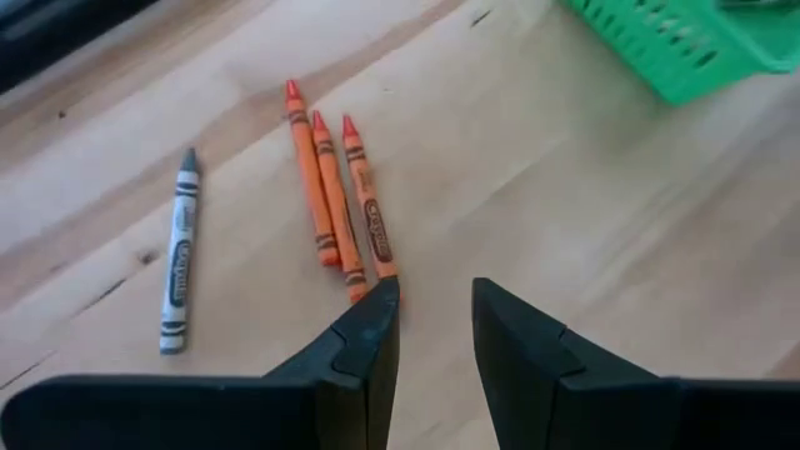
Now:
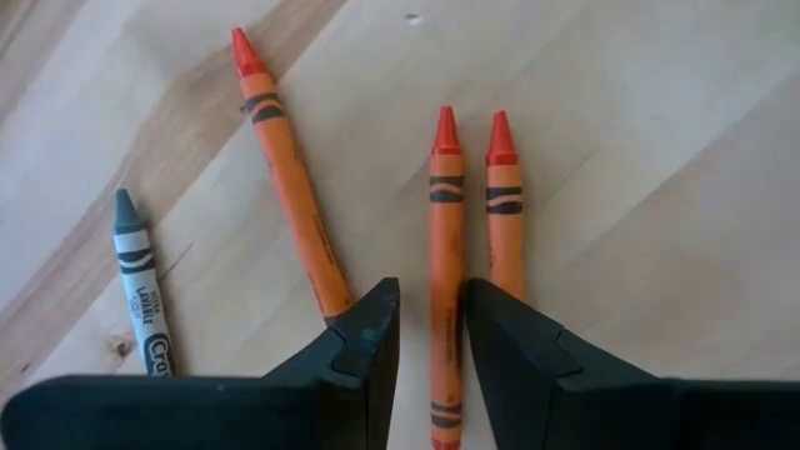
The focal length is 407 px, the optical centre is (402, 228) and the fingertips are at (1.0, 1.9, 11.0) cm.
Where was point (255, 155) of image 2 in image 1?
[288, 143]
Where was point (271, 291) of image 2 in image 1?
[274, 224]
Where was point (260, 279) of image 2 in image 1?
[269, 216]
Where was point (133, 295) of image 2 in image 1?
[179, 210]
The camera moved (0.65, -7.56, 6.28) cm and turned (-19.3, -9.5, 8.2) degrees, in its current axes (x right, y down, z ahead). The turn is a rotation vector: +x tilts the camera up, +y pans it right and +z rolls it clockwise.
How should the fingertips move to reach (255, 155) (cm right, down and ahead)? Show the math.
Same point in image 1: (288, 143)
Lens distortion: small
With the camera's turn undone = (288, 143) rotated by (19.3, 9.5, -8.2) degrees = (326, 4)
Parallax in y = 4 - 155 = -151 px
Pixels from centre = 4 - 228 = -224 px
Depth = (focal length × move down - pixels from centre × move ahead) / parallax = (407 × (-7.56) - (-224) × 6.28) / (-151) = (-3076.92 - (-1406.72)) / (-151) = -1670.2 / (-151) = 11.1 cm
Right of the camera = (x - centre x) × depth / focal length = (255 - 402) × 11.1 / 407 = -4.0 cm
Down from the camera = (y - centre y) × depth / focal length = (155 - 228) × 11.1 / 407 = -2.0 cm
From the fingertips = (right, down, depth) - fingertips = (-4.0, -2.0, 11.1) - (1.0, 1.9, 11.0) = (-5.0, -3.9, 0.1) cm
Between the fingers? no
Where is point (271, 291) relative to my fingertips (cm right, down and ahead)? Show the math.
Same point in image 1: (274, 224)
Lens distortion: small
With the camera's turn undone = (274, 224) rotated by (19.3, 9.5, -8.2) degrees = (331, 98)
Parallax in y = 98 - 291 = -193 px
Pixels from centre = 98 - 228 = -130 px
Depth = (focal length × move down - pixels from centre × move ahead) / parallax = (407 × (-7.56) - (-130) × 6.28) / (-193) = (-3076.92 - (-816.4)) / (-193) = -2260.52 / (-193) = 11.7 cm
Right of the camera = (x - centre x) × depth / focal length = (271 - 402) × 11.7 / 407 = -3.8 cm
Down from the camera = (y - centre y) × depth / focal length = (291 - 228) × 11.7 / 407 = 1.8 cm
From the fingertips = (right, down, depth) - fingertips = (-3.8, 1.8, 11.7) - (1.0, 1.9, 11.0) = (-4.8, -0.1, 0.7) cm
Between the fingers? maybe
